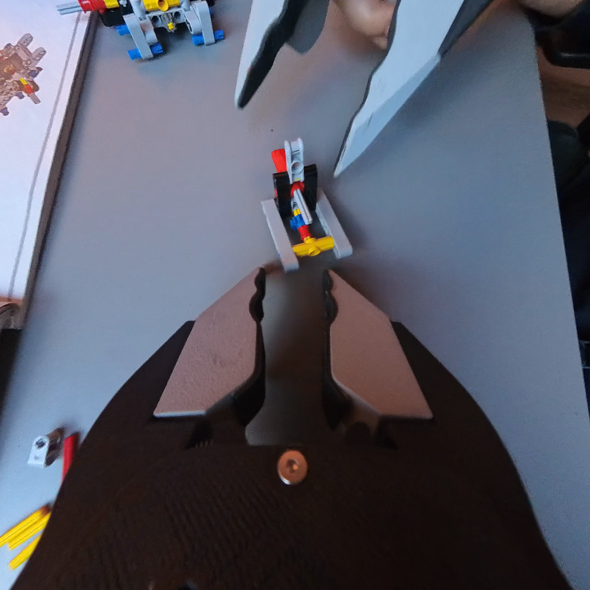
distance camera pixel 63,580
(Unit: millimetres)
About 37 mm
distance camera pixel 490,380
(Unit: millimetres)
About 146 mm
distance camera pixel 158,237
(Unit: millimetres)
About 157 mm
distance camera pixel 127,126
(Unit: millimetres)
About 174 mm
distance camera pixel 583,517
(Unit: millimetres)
About 131 mm
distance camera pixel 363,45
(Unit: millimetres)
About 200 mm
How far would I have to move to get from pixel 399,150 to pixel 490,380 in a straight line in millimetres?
About 163 mm
